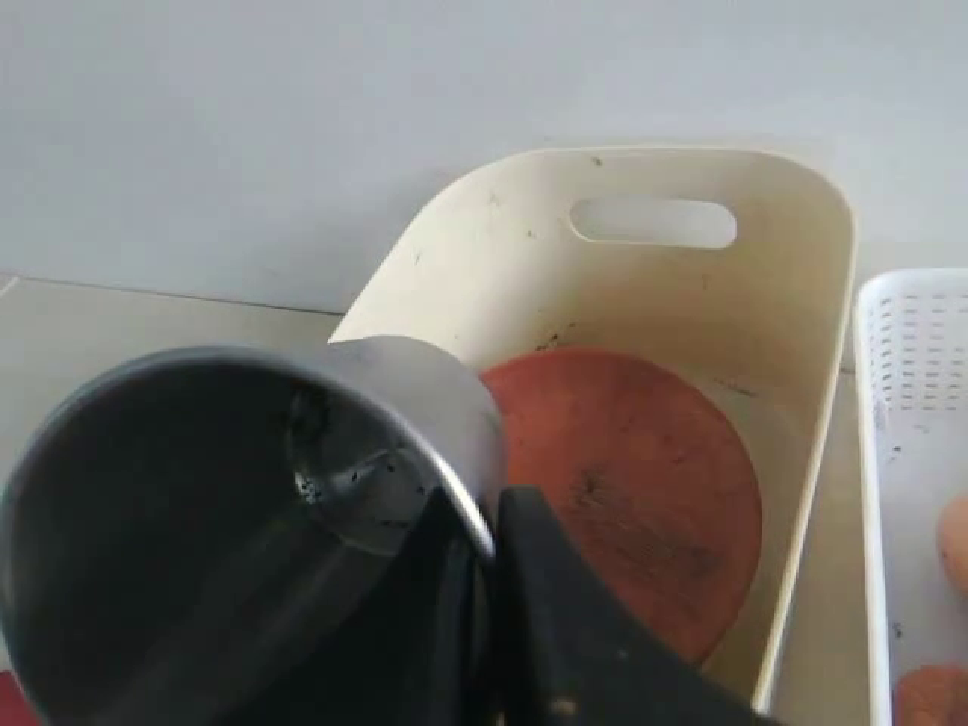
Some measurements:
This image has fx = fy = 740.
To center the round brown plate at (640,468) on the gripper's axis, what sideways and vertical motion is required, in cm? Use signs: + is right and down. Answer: (6.3, 7.8)
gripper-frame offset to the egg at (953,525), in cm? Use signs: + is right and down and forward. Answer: (17.8, 9.3, 13.8)
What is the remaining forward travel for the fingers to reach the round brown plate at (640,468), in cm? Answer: 15.5
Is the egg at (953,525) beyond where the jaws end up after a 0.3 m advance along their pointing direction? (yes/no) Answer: No.
